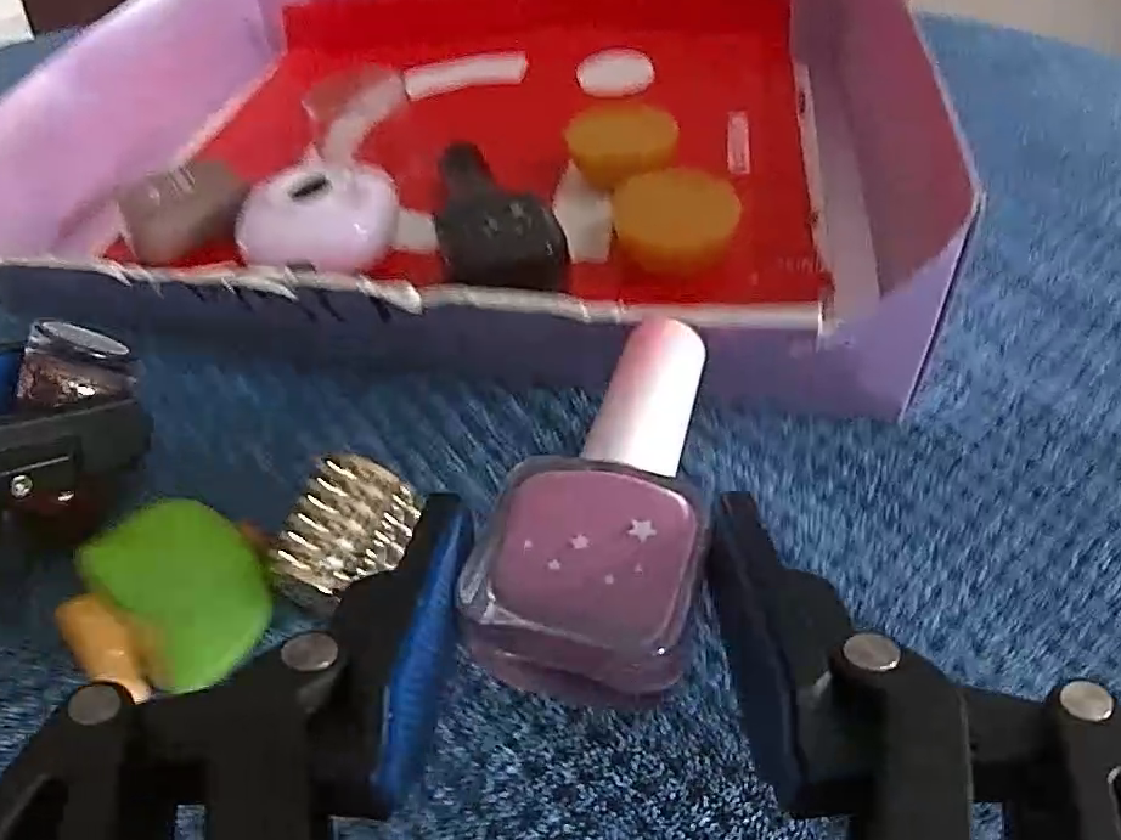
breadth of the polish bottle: 33 mm
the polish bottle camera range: 105 mm
